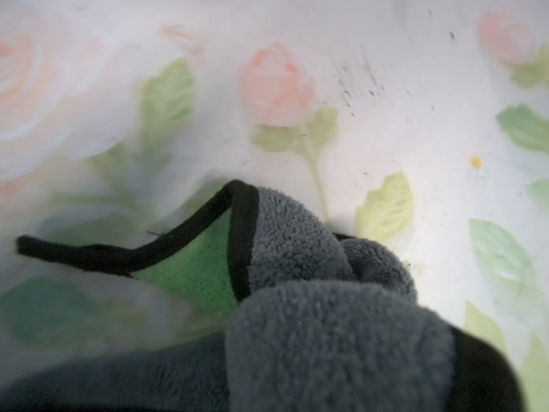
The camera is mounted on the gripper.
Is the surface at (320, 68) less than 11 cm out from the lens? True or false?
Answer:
False.
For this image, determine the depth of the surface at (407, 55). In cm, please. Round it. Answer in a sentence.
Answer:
Measured from the camera, the surface at (407, 55) is 15 cm away.
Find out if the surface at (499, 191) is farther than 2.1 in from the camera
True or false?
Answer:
True.
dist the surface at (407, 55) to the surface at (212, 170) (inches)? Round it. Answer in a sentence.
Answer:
From the surface at (407, 55) to the surface at (212, 170) it is 5 in.
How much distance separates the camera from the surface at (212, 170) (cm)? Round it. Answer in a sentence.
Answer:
The surface at (212, 170) is at a depth of 13 cm.
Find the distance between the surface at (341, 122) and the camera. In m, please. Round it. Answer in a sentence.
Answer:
The surface at (341, 122) lies at roughly 0.14 m from the camera.
